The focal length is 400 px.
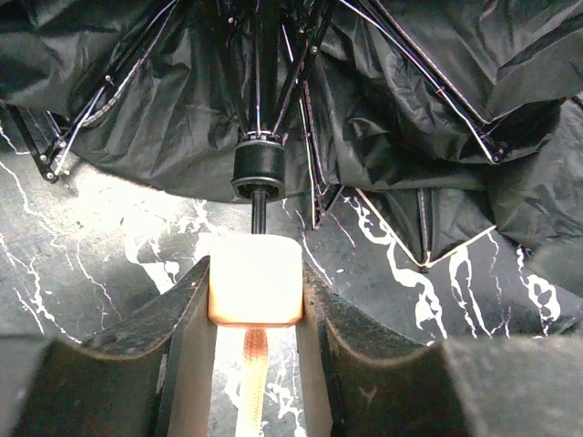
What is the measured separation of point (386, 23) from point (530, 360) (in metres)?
0.20

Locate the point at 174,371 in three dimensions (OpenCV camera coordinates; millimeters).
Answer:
(-22, 29, 72)

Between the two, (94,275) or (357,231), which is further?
(357,231)

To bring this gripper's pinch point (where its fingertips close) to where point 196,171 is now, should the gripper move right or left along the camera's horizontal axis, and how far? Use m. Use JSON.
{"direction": "left", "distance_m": 0.042}

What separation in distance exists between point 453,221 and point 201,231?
7.21 inches

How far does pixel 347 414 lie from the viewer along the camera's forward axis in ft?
0.20

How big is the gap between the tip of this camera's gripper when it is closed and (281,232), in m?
0.10

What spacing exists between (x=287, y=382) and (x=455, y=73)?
19.9 cm

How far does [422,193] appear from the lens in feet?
0.91

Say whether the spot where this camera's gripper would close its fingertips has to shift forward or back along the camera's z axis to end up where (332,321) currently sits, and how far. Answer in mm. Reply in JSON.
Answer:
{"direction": "back", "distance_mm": 60}

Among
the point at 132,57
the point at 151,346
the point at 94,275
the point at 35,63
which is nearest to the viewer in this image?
the point at 151,346

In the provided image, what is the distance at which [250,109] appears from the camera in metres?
0.14

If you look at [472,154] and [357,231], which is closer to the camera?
[472,154]

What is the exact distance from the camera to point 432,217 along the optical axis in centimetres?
28.9

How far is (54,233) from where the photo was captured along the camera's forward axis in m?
0.20

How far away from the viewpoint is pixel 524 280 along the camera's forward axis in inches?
12.58

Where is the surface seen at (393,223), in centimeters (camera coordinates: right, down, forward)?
(7.0, 0.3, 27.7)

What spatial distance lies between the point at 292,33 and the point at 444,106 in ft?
0.34

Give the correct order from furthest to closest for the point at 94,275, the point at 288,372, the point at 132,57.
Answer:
1. the point at 288,372
2. the point at 94,275
3. the point at 132,57

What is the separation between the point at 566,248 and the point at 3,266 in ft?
0.85

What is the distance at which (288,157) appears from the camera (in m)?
0.25

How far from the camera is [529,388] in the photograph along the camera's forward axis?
0.03 meters

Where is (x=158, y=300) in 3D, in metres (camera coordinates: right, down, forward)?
(-0.035, 0.021, 0.100)

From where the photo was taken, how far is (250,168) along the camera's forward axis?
12.9cm

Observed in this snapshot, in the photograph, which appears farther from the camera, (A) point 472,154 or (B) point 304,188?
(B) point 304,188

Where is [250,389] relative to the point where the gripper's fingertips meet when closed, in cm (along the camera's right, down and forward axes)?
(0.0, 3.9, -1.7)

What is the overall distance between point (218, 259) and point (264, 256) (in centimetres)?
1.4
